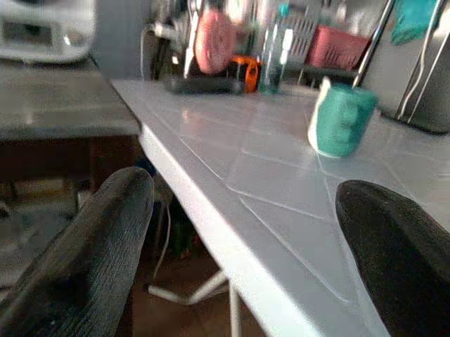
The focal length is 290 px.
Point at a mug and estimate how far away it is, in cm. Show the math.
Pixel: (344, 108)
Endpoints: (313, 113), (364, 128)
Size in the image = √((364 − 313)² + (128 − 113)²) = 53 px
Real size ≈ 7.2 cm
Depth = focal length × real size / size in the image = 290 × 7.2 / 53 = 39.4 cm
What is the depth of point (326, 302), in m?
0.181
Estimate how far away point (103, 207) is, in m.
0.071
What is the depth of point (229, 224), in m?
0.242
